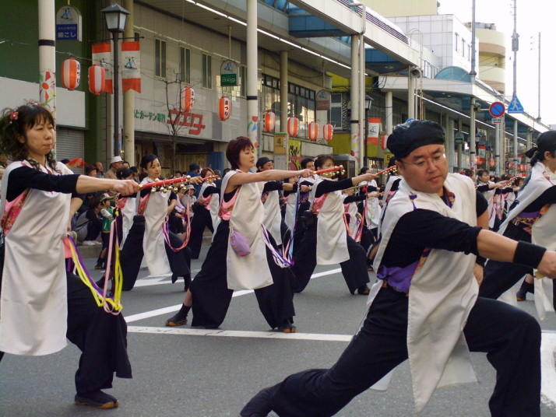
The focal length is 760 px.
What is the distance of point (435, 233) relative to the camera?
3.19m

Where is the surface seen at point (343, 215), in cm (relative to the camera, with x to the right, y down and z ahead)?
(90, 10, 1034)

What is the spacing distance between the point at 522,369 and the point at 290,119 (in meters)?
28.5

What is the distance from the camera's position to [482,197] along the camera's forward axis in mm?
3752

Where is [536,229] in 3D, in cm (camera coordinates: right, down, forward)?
(223, 19, 657)

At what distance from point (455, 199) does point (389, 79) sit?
138ft

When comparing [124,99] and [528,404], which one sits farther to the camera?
[124,99]

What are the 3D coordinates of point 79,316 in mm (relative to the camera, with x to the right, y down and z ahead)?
(-1202, 654, 4605)

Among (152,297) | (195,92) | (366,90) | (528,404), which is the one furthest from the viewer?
(366,90)

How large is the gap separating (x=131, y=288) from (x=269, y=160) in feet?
11.1

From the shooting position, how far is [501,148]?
2334 inches

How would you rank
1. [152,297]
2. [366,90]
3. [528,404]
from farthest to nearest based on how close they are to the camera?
[366,90]
[152,297]
[528,404]

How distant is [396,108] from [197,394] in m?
49.1

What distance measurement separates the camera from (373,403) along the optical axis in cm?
467

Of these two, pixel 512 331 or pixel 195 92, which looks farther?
pixel 195 92

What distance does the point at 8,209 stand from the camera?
4.43m

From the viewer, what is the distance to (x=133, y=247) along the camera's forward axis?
391 inches

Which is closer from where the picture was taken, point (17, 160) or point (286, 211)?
point (17, 160)

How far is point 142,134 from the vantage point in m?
24.7

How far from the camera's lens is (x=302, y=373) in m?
3.75

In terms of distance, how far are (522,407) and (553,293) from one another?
3232mm

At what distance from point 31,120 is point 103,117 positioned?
18539 millimetres

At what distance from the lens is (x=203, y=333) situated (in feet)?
23.0
